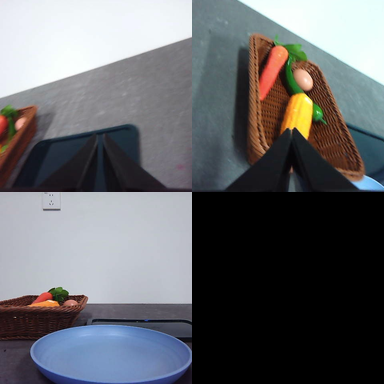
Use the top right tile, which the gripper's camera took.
Input: Order the brown wicker basket at [260, 125] and the green pepper at [317, 113] by distance to the camera: which is closest? Reply in plain English.
Output: The brown wicker basket is closest.
Input: Given the corn at [297, 113] and the red-orange carrot at [272, 71], return the one farther from the camera. Reply in plain English.
Output: It's the red-orange carrot.
Input: how far away is the egg at [303, 79] from the camera in this shot
Reply in plain English.
Output: Looks like 45.9 cm.
Input: How far apart, point to point, are the green pepper at [317, 113] and the brown wicker basket at [260, 125]? Reply in plain English.
Output: Best guess: 16.8 cm.
